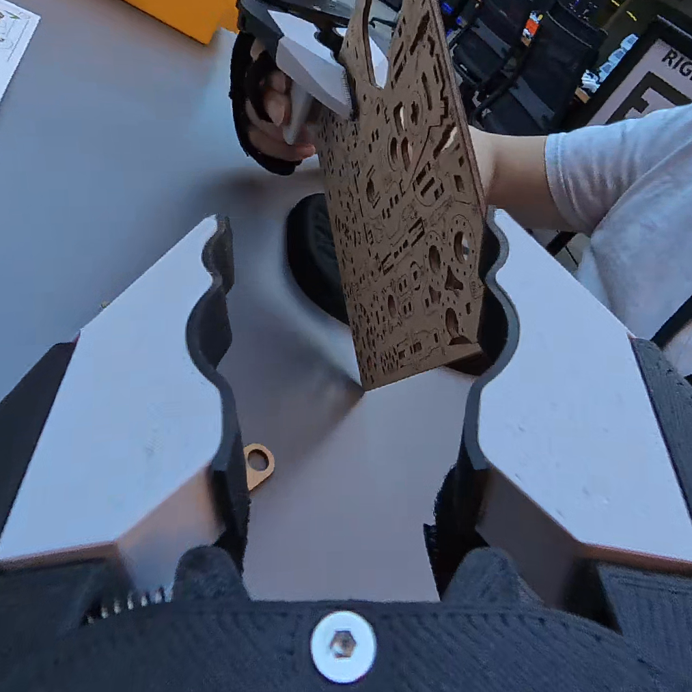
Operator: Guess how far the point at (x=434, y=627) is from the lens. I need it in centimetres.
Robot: 5.6 cm
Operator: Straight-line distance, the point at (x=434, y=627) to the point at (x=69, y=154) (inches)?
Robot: 12.8 in
